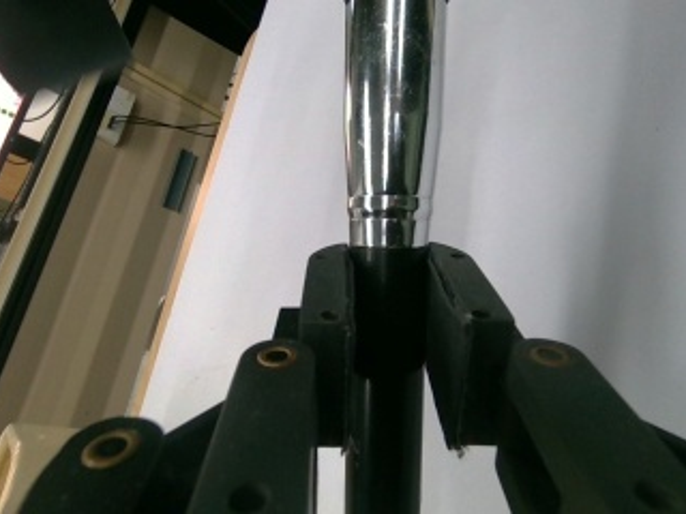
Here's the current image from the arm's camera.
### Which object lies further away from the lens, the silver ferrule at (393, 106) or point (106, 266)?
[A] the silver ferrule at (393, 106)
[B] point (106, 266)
B

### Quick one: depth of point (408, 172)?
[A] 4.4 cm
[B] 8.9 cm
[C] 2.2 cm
B

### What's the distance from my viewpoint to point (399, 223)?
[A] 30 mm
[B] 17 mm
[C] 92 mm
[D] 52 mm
C

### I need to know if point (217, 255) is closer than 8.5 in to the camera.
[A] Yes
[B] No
B

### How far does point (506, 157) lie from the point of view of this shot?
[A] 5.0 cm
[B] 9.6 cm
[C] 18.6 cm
C

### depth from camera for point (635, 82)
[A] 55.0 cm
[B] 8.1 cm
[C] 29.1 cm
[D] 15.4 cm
D

